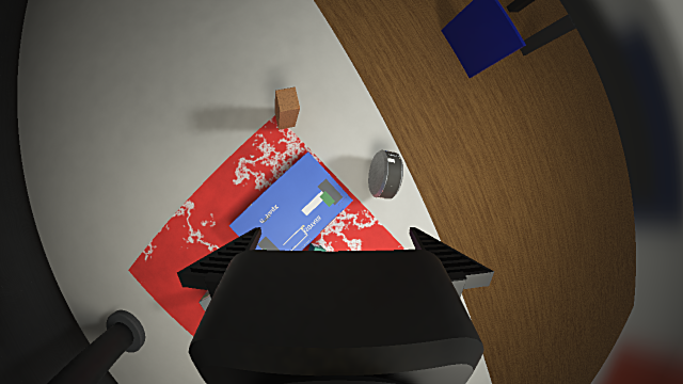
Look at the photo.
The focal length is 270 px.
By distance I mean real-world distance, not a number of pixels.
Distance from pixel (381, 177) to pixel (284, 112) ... 18.9 centimeters
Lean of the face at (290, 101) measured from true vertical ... 90°
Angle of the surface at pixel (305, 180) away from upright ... 90°
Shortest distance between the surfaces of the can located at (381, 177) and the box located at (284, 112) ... 15.3 centimeters
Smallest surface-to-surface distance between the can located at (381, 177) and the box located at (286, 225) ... 3.6 centimeters
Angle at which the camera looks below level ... 76°
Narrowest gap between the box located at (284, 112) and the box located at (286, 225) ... 5.6 centimeters
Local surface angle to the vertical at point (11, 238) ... 0°
